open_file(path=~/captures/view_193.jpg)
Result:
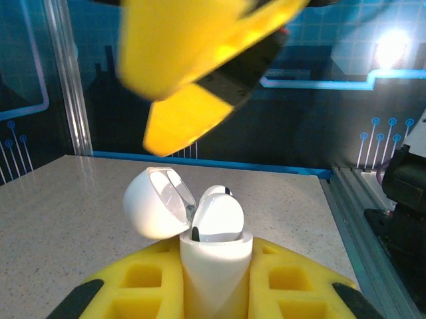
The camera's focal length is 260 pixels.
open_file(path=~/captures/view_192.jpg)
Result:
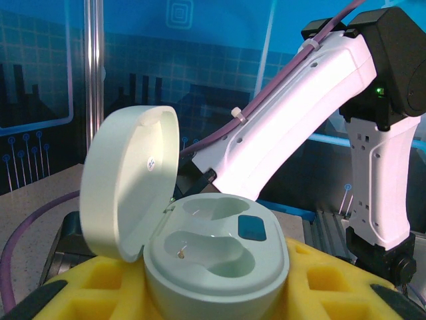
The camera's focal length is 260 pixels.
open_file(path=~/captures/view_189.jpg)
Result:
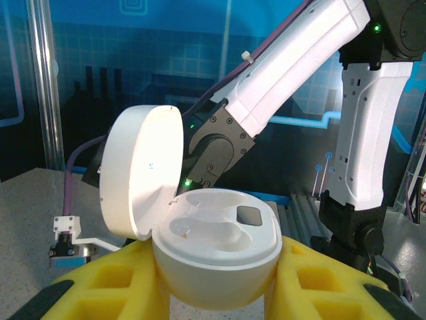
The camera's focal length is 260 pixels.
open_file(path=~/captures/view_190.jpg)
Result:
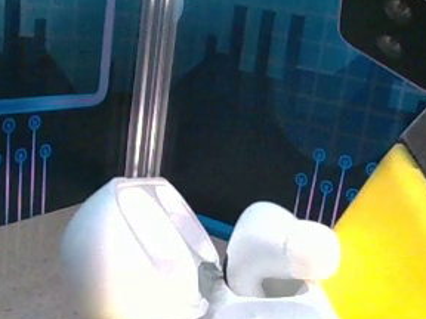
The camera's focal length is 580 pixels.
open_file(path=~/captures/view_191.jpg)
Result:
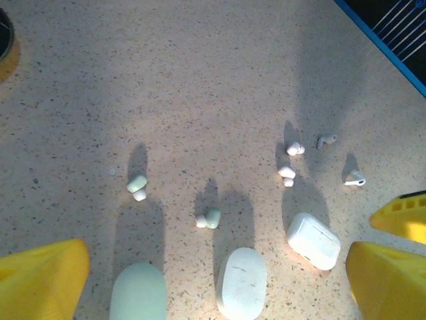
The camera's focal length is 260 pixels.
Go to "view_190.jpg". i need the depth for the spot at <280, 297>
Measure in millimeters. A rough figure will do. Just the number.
85
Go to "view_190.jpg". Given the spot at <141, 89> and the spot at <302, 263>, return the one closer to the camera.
spot at <302, 263>
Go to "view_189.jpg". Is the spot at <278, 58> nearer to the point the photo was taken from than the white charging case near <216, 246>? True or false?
false
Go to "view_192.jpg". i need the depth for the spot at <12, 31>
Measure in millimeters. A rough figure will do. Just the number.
563
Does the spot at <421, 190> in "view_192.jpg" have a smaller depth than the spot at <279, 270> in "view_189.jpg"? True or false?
false
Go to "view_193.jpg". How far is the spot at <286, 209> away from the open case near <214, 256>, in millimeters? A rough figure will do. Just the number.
447
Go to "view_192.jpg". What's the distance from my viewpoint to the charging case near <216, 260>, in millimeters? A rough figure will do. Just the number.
69
